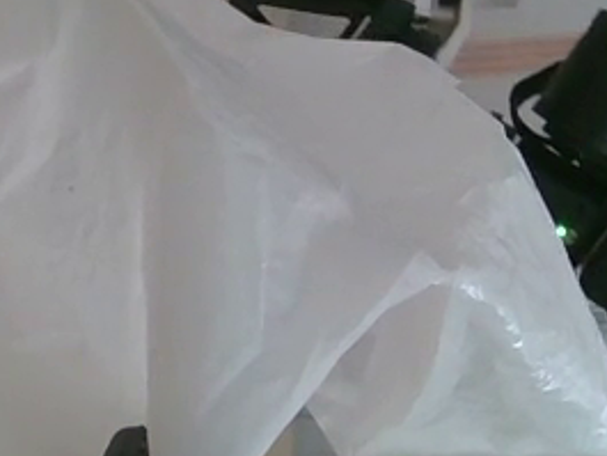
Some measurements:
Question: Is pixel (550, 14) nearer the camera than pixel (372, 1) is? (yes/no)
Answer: no

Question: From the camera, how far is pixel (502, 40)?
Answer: ~80.4 cm

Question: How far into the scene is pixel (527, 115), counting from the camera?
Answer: ~51.2 cm

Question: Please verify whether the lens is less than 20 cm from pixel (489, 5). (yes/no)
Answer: no

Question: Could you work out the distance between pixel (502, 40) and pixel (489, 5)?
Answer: ~33.0 cm

